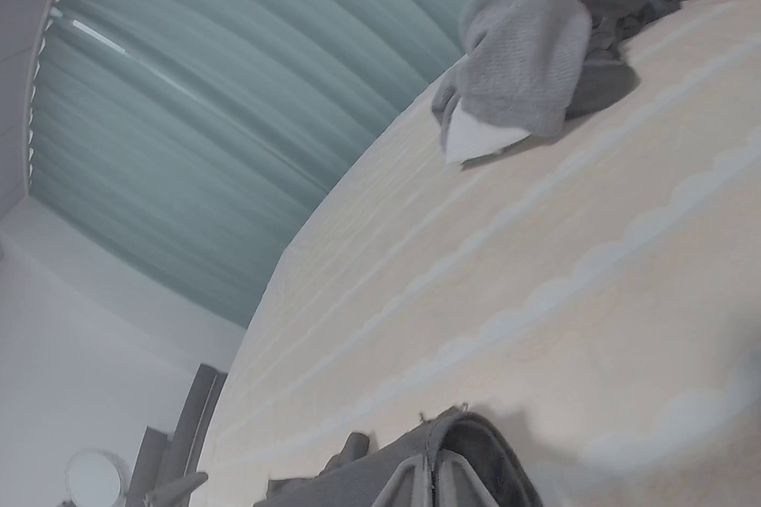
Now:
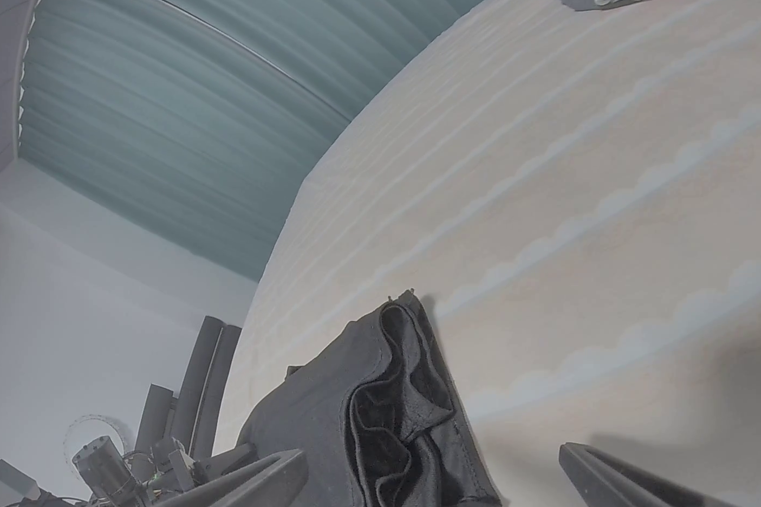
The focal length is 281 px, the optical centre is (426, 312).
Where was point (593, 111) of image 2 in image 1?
[348, 402]
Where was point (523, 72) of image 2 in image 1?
[363, 273]
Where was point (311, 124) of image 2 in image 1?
[289, 193]
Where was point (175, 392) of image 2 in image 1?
[169, 435]
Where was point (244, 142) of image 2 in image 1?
[232, 207]
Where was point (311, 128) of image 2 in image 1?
[290, 197]
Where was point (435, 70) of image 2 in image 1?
[361, 186]
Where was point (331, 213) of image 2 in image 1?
[266, 338]
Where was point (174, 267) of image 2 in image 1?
[172, 315]
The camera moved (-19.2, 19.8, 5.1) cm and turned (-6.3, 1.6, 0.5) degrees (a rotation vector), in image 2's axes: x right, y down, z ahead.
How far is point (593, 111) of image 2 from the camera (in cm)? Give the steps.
Match in image 1: (348, 402)
Lens distortion: too large to triangulate
Depth ≈ 16.4 cm
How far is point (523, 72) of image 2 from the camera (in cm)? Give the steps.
Match in image 1: (363, 273)
Lens distortion: too large to triangulate
Depth ≈ 25.3 cm
